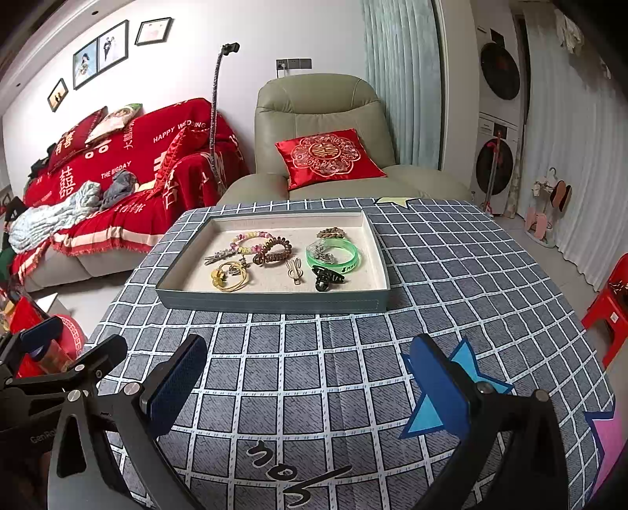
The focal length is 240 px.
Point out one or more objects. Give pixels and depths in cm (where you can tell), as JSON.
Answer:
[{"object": "red stool", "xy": [608, 306]}, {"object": "brown coil hair tie", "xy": [273, 253]}, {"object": "green bangle", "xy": [334, 254]}, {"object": "table", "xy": [451, 275], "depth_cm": 30.5}, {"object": "pastel bead bracelet", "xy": [251, 240]}, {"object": "silver hair clip", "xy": [220, 256], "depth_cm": 36.1}]

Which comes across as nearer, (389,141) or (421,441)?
(421,441)

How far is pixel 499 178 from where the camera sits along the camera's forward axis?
4.634ft

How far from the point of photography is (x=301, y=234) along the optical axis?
1.350 ft

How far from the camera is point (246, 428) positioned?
16.7 cm

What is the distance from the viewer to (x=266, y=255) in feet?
1.113

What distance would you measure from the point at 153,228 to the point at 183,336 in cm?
90.9

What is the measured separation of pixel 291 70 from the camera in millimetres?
1309

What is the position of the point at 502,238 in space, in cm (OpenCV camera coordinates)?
(40.4, -6.0, 37.5)

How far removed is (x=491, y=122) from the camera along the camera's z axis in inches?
44.87

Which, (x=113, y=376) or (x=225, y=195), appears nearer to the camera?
(x=113, y=376)

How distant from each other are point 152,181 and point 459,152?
1.880 metres

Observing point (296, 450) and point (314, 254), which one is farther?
point (314, 254)

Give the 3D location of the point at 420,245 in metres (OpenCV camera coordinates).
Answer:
(0.189, -0.038, 0.371)

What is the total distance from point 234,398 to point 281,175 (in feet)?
3.706

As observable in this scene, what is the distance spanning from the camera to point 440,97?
851 mm

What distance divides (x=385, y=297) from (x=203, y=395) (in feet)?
0.692

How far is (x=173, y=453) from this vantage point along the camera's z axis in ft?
0.458
